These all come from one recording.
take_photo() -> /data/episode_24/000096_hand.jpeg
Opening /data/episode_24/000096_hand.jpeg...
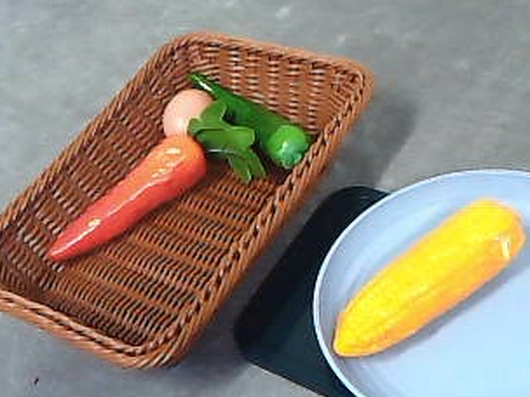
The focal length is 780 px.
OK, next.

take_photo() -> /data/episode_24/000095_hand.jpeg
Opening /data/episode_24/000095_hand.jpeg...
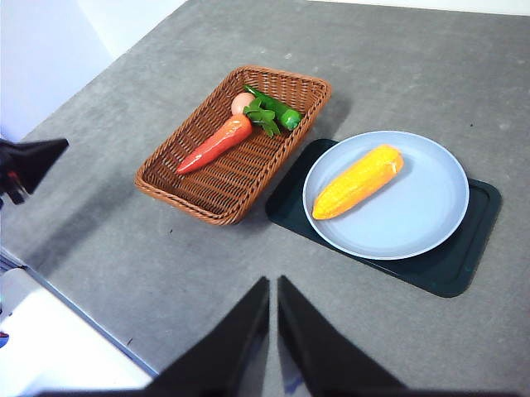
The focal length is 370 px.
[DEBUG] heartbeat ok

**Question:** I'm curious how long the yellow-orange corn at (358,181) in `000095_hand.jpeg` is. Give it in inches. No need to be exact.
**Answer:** 5 in

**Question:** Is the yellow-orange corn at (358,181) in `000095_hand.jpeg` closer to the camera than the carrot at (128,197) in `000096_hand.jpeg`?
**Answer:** yes

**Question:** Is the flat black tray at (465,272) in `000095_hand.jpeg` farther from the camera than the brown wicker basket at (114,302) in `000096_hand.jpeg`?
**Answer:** no

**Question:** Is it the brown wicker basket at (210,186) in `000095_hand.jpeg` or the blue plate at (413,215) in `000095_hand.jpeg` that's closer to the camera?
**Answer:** the blue plate

